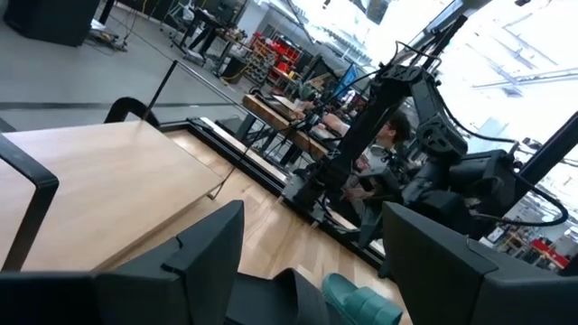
I'm wondering how far point (45, 200) is from point (50, 170). I need it in meters.
Answer:
0.252 m
Range to point (252, 242)? I need it in meters.
Answer:
0.547 m
How far is point (533, 103) from point (120, 107)? I need it in meters.
Answer:
5.212 m
What's the camera depth reading for point (45, 200)? I need it in meters.
Answer:
0.146 m
